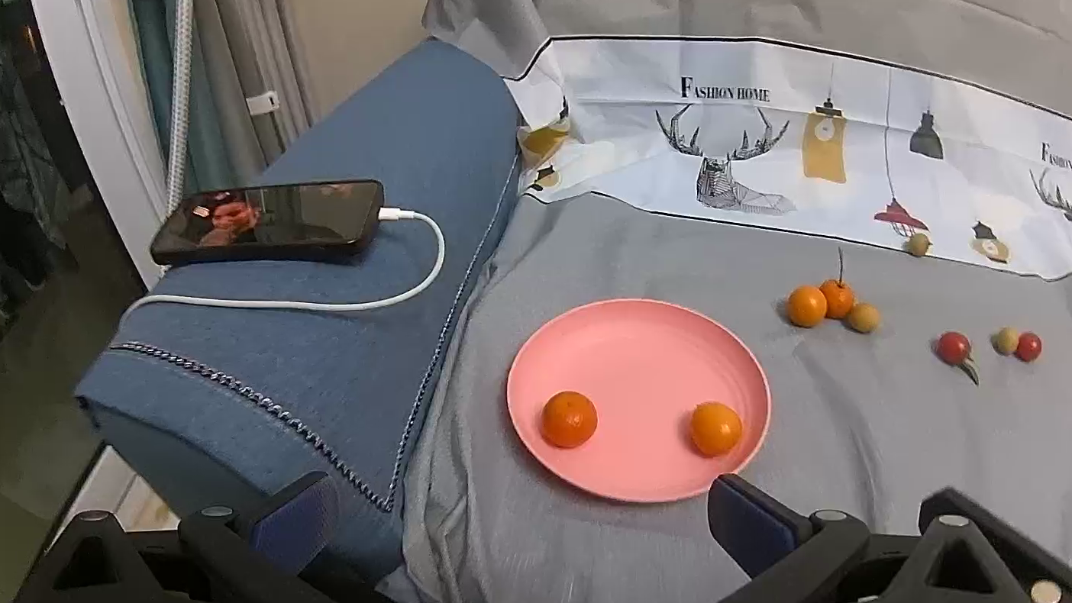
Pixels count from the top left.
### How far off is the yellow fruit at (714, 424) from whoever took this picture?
38.5 centimeters

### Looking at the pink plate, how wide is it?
20.1 centimeters

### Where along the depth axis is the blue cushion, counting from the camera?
25.9 centimeters

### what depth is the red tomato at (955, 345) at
43.4 centimeters

